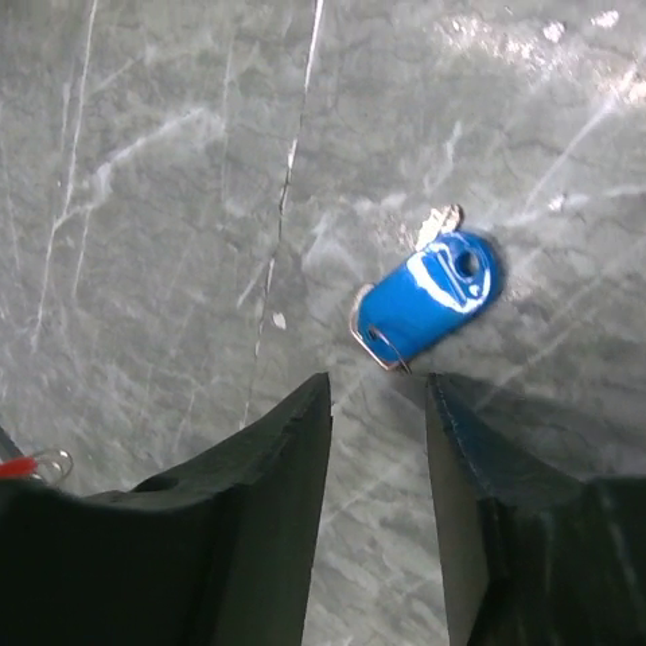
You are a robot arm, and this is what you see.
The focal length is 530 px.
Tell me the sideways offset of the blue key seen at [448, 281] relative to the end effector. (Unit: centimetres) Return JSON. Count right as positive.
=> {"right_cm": 1.9}
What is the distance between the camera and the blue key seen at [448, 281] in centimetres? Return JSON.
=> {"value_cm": 13.3}
